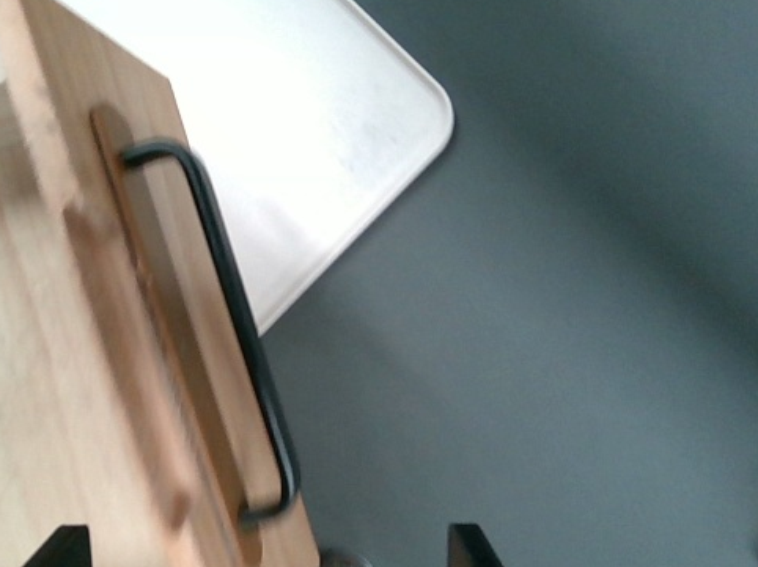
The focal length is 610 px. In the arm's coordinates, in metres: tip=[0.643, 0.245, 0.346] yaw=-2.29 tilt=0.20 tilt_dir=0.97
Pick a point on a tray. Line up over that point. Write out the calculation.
Tray: at (264, 93)
Spot straight below the gripper: (376, 326)
Gap right in the picture ~ -0.089 m
Gap up in the picture ~ 0.192 m
Picture right, in the arm's axes = (cos(yaw), sin(yaw)) = (cos(-2.29), sin(-2.29)) = (-0.659, -0.752)
Picture up, in the arm's axes = (-sin(yaw), cos(yaw)) = (0.752, -0.659)
Move = gap right * picture right + gap up * picture up = -0.089 * (-0.659, -0.752) + 0.192 * (0.752, -0.659) = (0.203, -0.060) m
Goal = tip + move = (0.643, 0.245) + (0.203, -0.060) = (0.846, 0.185) m
Distance to move = sqrt(0.203**2 + (-0.060)**2) = 0.212 m
Lined up before the move (within 0.02 m)? 0.212 >= 0.02, so no
